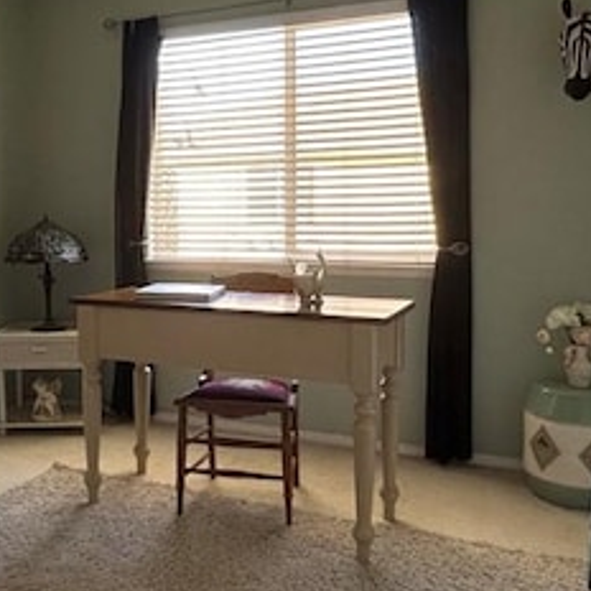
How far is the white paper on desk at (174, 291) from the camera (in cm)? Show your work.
Edge pixels: (134, 292), (225, 293)
Real size ~ 33.9 cm
Size in the image = sqrt((225 - 134)**2 + (293 - 292)**2) = 91 px
Focal length ~ 710 px
Distance from the camera = focal length * real size / size in the image = 710 * 33.9 / 91 = 264.5 cm
